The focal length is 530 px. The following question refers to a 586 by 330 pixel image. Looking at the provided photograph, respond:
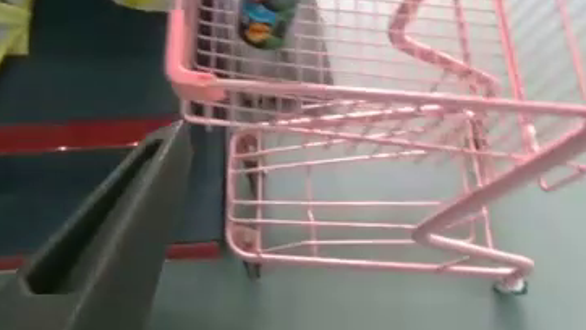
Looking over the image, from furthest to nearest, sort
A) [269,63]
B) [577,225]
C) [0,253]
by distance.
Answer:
[577,225] → [0,253] → [269,63]

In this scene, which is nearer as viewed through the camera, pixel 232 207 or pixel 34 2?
pixel 34 2

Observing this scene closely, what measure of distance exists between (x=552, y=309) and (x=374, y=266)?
0.472m

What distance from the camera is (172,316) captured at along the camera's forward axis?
1.101 metres

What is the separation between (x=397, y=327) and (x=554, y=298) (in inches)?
14.86

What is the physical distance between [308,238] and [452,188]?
374mm

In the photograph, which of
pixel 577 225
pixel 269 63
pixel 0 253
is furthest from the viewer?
pixel 577 225

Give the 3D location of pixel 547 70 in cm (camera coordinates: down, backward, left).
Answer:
(-25.8, -138.1, -69.5)

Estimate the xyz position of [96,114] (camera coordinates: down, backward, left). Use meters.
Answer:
(-0.064, -0.691, 0.243)

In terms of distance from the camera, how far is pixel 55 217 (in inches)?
40.93

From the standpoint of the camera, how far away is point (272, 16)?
56.8 cm

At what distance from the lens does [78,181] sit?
1.071 m

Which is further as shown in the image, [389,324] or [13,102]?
[389,324]

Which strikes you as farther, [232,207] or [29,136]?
[232,207]

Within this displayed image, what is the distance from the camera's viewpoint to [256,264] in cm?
108.8

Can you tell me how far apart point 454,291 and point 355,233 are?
257 mm

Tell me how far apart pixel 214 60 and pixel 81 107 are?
20.2cm

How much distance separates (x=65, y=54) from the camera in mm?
725

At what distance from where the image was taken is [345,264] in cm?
101.5

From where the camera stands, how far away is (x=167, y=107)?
27.39 inches

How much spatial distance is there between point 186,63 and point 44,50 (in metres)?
0.335

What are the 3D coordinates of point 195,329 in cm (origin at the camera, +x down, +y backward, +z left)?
(33.0, -109.3, 19.3)

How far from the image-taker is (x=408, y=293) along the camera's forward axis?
114.3cm
